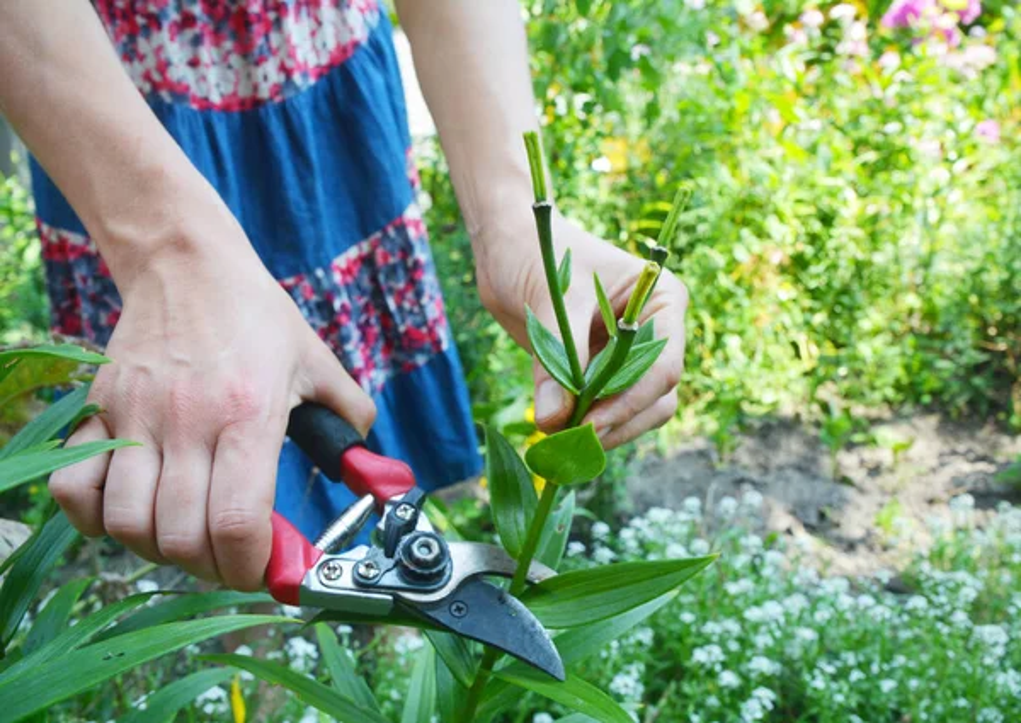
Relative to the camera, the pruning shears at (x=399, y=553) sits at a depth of 0.56 metres.
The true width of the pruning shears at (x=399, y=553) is 0.05 metres.
